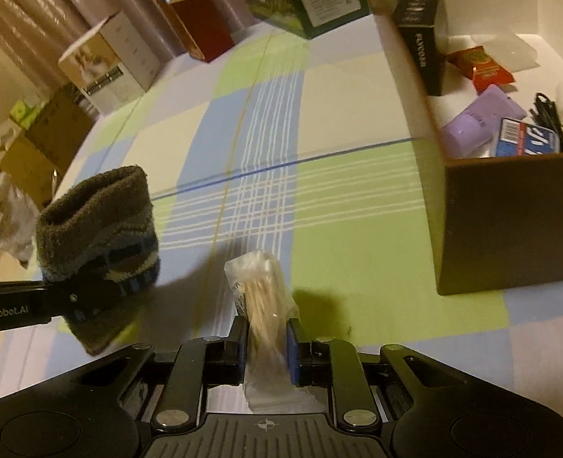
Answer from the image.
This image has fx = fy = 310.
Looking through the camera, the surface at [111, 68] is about 51.8cm away.
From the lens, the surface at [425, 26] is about 21.3cm away.
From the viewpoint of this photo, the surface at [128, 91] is 57.1cm away.
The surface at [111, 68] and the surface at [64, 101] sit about 87.4cm from each other.
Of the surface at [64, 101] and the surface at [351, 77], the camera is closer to the surface at [351, 77].
